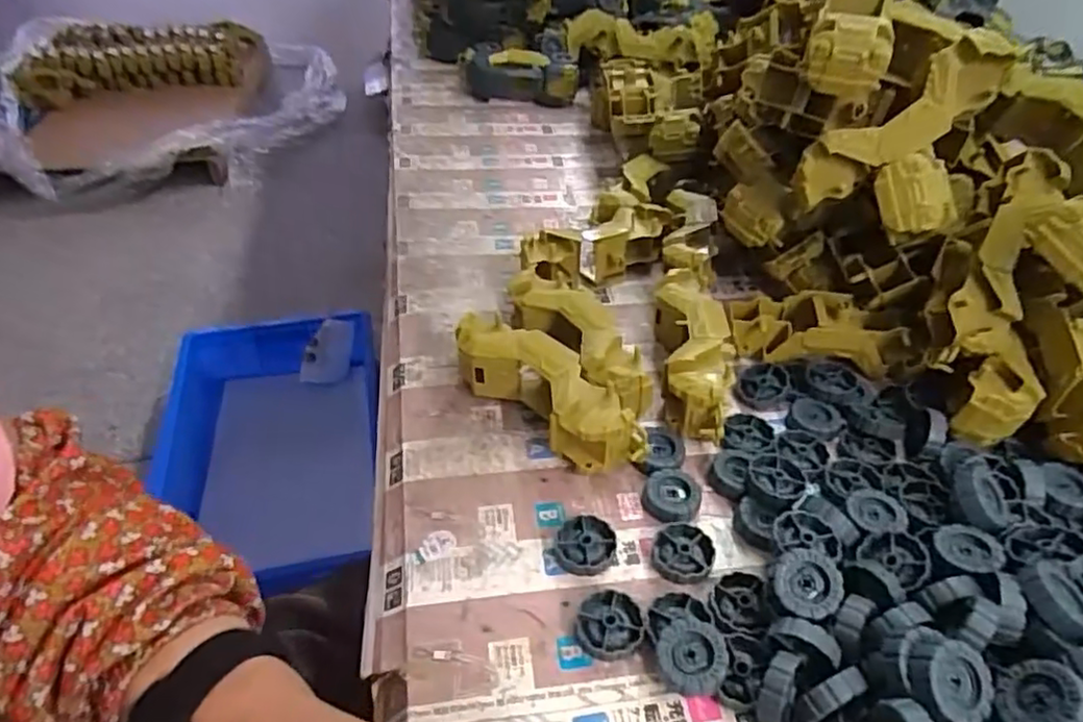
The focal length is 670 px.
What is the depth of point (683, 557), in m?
0.417
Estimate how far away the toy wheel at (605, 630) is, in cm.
38.5
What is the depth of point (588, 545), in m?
0.420
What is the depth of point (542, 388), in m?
0.469
